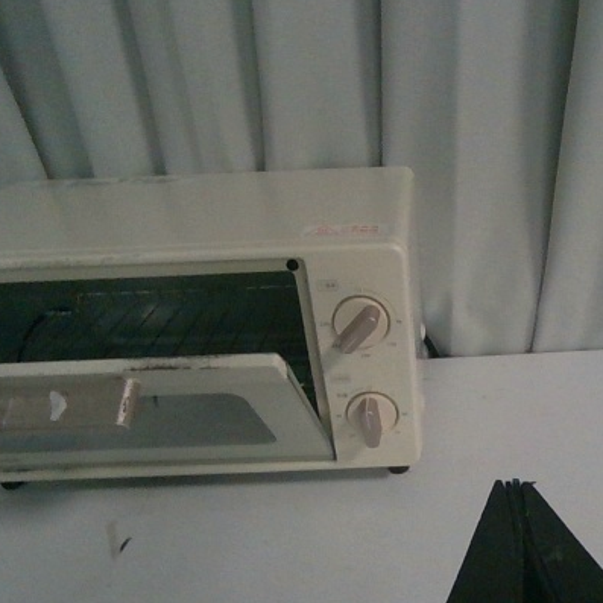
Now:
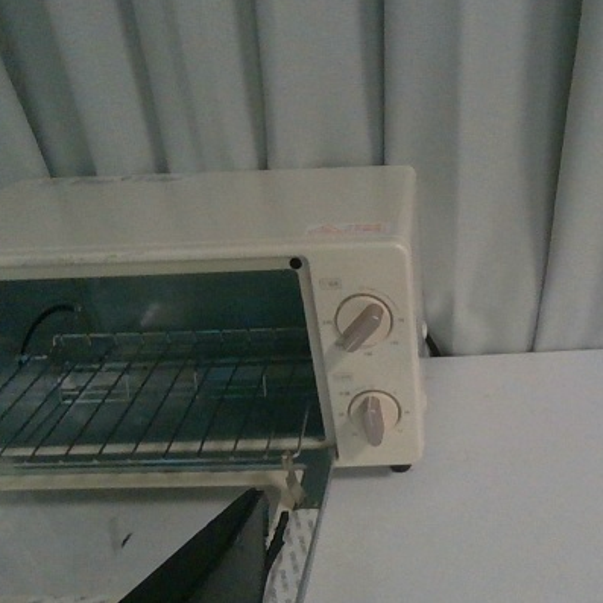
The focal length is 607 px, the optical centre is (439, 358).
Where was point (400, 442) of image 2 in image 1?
[398, 444]
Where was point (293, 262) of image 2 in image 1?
[290, 263]
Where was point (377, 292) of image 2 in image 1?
[374, 293]
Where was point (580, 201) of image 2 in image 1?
[578, 201]
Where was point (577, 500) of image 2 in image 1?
[576, 501]
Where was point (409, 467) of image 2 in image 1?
[407, 468]
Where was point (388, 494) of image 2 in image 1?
[386, 495]
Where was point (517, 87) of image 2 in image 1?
[514, 87]
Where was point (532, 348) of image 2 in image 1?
[531, 349]
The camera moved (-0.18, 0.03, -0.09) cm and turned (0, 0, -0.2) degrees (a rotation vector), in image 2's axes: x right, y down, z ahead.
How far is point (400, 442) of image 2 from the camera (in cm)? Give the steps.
In image 1: (398, 444)
Lens distortion: small
With the camera's turn undone = (398, 444) rotated by (0, 0, 0.2) degrees = (398, 444)
Parallax in x = 398 − 400 = -2 px, too small to triangulate
Depth by eye ≈ 44.7 cm
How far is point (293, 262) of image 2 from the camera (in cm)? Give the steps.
In image 1: (290, 263)
Lens distortion: small
With the camera's turn undone = (290, 263) rotated by (0, 0, 0.2) degrees = (290, 262)
Parallax in x = 290 − 293 = -3 px, too small to triangulate
Depth by eye ≈ 37.2 cm
